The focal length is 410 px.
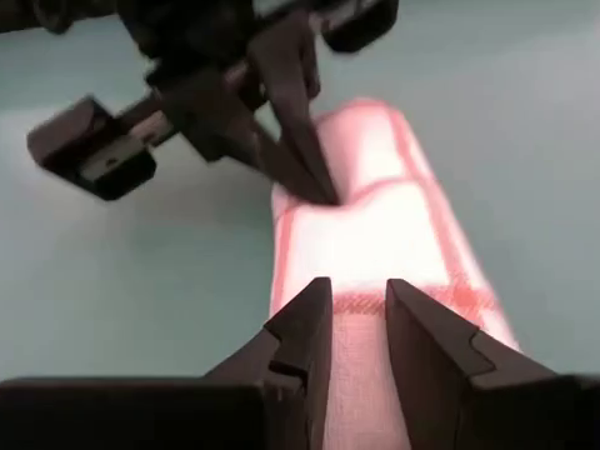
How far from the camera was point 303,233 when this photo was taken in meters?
0.149

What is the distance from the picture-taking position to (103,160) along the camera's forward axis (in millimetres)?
207

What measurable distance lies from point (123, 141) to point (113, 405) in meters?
0.196

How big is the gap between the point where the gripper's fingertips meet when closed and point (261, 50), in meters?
0.133

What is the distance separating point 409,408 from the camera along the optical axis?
8.7cm

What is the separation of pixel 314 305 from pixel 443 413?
31 millimetres

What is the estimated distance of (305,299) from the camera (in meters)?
0.087

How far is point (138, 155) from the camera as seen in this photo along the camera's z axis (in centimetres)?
21.2

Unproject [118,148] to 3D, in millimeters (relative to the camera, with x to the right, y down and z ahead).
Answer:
(-92, -39, 208)

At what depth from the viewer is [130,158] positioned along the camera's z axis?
0.211 m

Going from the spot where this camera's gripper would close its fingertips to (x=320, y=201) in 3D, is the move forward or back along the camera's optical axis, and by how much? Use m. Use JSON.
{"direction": "forward", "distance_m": 0.056}

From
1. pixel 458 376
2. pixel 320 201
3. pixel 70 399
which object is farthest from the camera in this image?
pixel 320 201

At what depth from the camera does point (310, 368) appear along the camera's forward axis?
0.066m

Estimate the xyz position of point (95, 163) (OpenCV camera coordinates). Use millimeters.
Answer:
(-102, -31, 207)

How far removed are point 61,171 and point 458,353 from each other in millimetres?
205

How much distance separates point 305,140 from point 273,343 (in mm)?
119

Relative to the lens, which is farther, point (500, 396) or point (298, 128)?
point (298, 128)

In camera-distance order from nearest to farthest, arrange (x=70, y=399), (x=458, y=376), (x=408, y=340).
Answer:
1. (x=70, y=399)
2. (x=458, y=376)
3. (x=408, y=340)

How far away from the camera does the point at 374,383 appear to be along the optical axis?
9.1cm

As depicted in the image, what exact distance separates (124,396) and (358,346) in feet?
0.232

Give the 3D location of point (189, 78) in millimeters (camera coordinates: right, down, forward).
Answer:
(-53, -70, 195)

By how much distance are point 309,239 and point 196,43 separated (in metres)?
0.103

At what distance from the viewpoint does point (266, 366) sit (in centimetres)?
6.0

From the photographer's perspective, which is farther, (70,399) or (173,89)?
(173,89)

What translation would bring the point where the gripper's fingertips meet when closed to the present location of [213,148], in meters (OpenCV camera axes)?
(-0.061, -0.059, 0.103)

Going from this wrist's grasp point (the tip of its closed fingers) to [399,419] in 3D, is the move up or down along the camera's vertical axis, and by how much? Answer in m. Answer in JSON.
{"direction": "down", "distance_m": 0.024}

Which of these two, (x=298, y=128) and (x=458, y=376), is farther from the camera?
(x=298, y=128)
